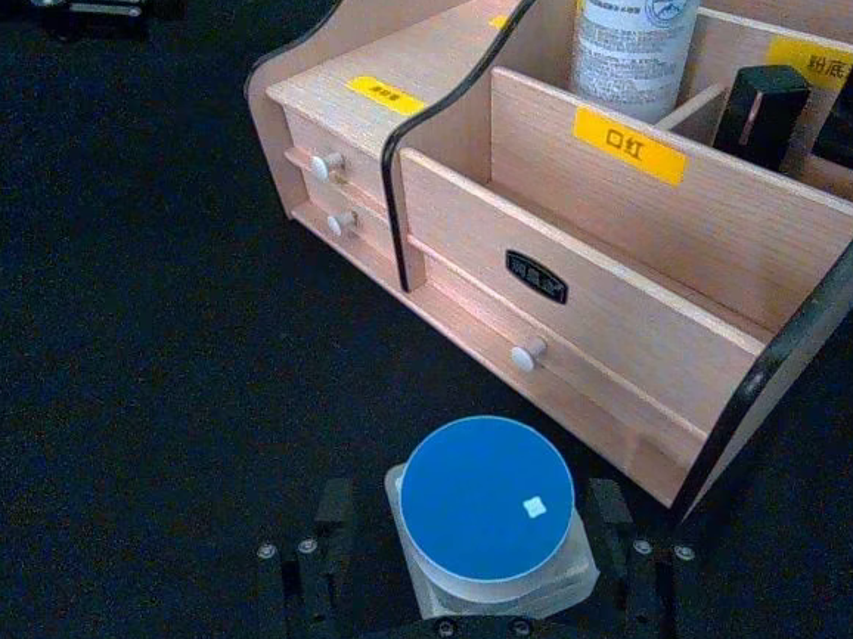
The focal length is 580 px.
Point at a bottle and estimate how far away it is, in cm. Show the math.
Pixel: (642, 2)
Endpoints: (578, 24), (688, 42)
Apparent size = sqrt((688 - 578)^2 + (42 - 24)^2) = 111 px
True size ≈ 4.2 cm
Distance = focal length * true size / apparent size = 580 * 4.2 / 111 = 21.9 cm
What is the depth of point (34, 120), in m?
0.476
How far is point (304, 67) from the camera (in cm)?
31.6
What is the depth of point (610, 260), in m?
0.191
